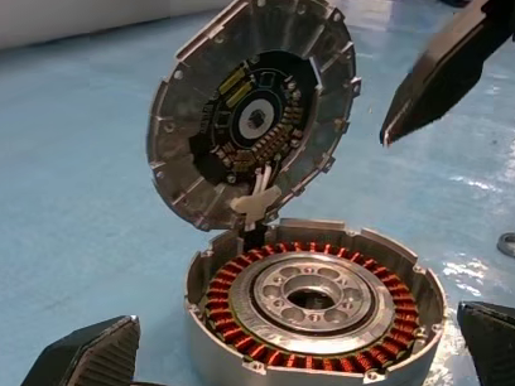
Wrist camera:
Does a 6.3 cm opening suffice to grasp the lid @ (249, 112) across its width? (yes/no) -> no
